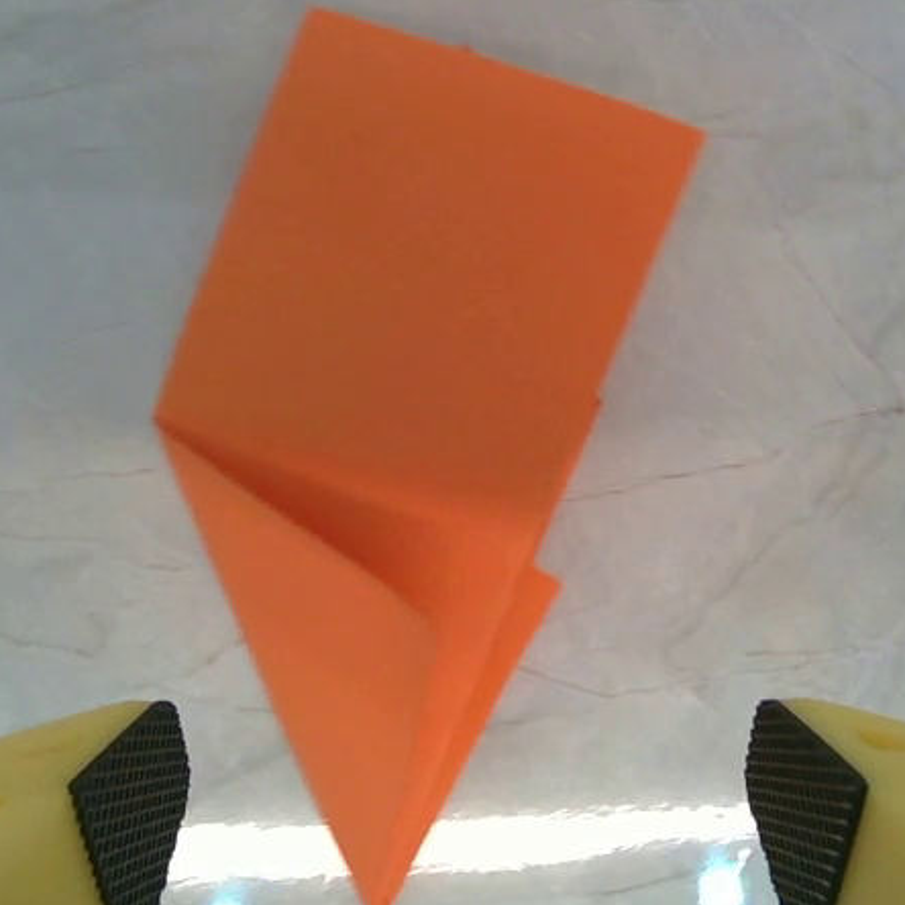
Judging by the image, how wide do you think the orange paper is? Approximately 0.095 m
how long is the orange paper Approximately 0.158 m
